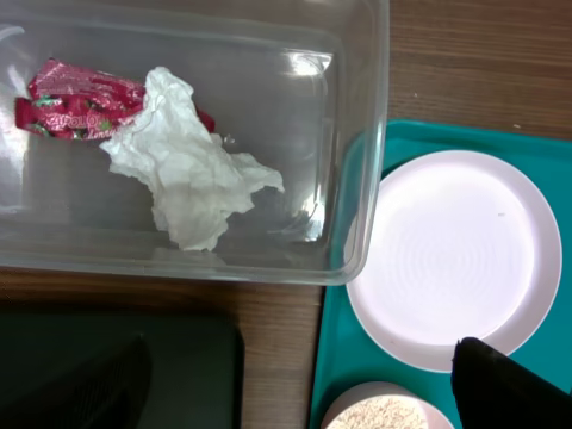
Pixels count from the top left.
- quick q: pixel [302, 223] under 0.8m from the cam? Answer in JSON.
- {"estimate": true}
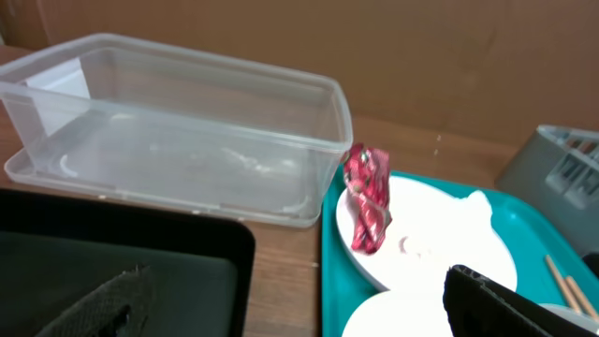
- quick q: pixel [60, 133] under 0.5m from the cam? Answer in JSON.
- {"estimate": true}
